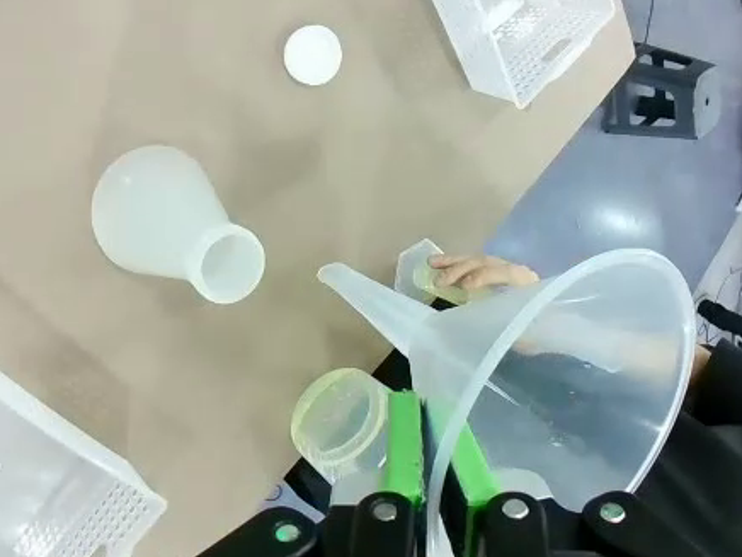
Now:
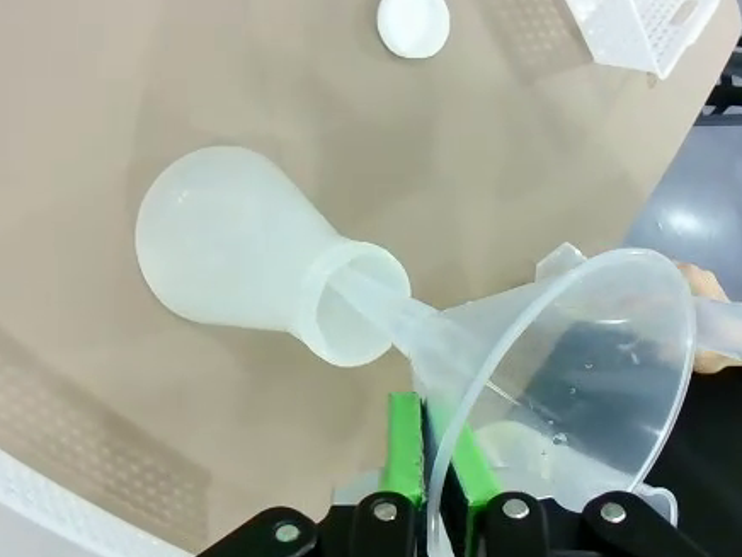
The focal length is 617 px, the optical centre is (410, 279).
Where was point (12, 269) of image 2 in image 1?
[2, 224]
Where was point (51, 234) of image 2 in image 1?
[32, 201]
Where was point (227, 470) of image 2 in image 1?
[144, 387]
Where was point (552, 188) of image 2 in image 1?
[423, 189]
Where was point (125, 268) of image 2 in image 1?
[82, 229]
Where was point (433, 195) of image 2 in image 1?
[318, 189]
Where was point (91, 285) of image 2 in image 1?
[57, 239]
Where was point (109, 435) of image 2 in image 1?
[60, 351]
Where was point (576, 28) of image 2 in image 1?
[457, 60]
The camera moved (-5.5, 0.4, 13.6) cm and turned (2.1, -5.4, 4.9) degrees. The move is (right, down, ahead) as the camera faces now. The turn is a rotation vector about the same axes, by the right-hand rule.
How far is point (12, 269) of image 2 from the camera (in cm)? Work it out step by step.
Same point in image 1: (2, 224)
Lens distortion: too large to triangulate
Depth: about 29.1 cm
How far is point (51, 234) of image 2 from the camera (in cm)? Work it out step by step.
Same point in image 1: (32, 201)
Lens distortion: too large to triangulate
Depth: about 30.1 cm
